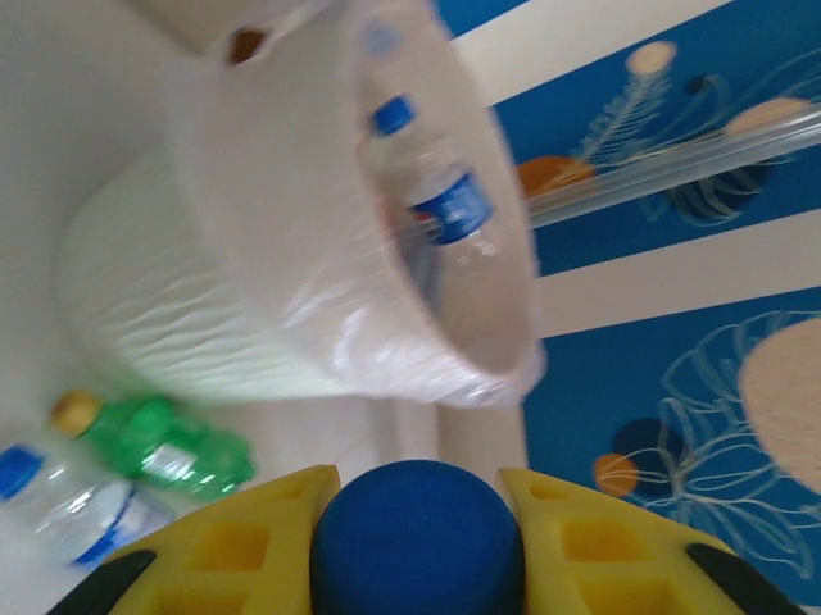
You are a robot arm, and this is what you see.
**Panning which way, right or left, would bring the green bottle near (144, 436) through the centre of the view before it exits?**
Left.

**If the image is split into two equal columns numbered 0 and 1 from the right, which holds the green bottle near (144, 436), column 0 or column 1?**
Column 1.

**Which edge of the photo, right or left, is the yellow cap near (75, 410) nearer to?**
Left.

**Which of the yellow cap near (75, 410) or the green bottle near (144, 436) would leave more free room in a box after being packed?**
The yellow cap.

